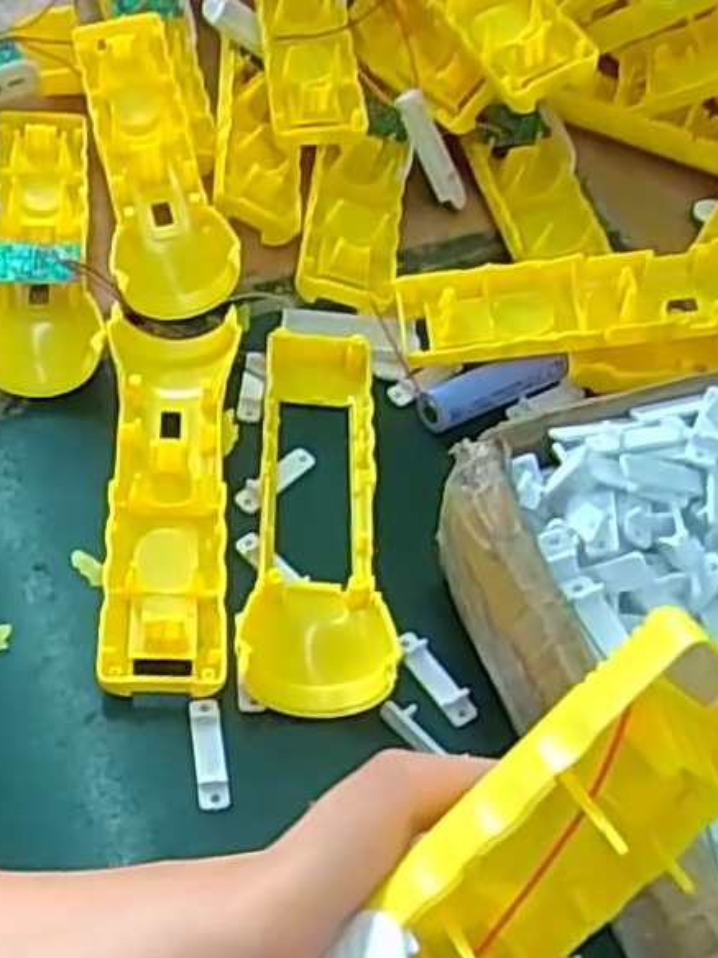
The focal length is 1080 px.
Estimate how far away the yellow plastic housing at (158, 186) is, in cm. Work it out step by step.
Edges: (135, 15), (185, 318)
Actual span ≈ 13.6 cm
Span in the image = sqrt((185 - 135)^2 + (318 - 15)^2) = 307 px
Depth = focal length * actual span / span in the image = 1080 * 13.6 / 307 = 47.8 cm
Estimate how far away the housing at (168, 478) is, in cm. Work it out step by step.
Edges: (176, 339), (166, 695)
Actual span ≈ 13.2 cm
Span in the image = sqrt((176 - 166)^2 + (695 - 339)^2) = 356 px
Depth = focal length * actual span / span in the image = 1080 * 13.2 / 356 = 40.0 cm
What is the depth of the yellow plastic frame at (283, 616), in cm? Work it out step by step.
Edges: (317, 336), (317, 719)
Actual span ≈ 14.2 cm
Span in the image = 719 - 336 = 383 px
Depth = focal length * actual span / span in the image = 1080 * 14.2 / 383 = 40.0 cm
